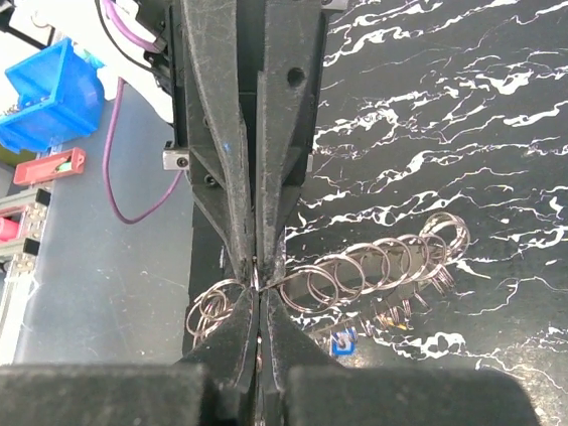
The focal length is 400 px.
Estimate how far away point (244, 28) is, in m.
0.160
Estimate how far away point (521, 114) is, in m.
0.446
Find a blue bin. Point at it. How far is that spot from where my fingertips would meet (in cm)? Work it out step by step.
Where the fingertips would meet: at (261, 298), depth ≈ 14.9 cm
Blue bin: at (59, 90), depth ≈ 73.1 cm
Forward = object depth - fingertip depth = 73.1 - 14.9 = 58.2 cm
Right of the fingertips ≈ -38.2 cm
Down from the fingertips ≈ -31.0 cm
Total distance = sqrt(forward^2 + right^2 + down^2) = sqrt(58.2^2 + (-38.2)^2 + (-31.0)^2) = 76.2 cm
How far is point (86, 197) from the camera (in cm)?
76.5
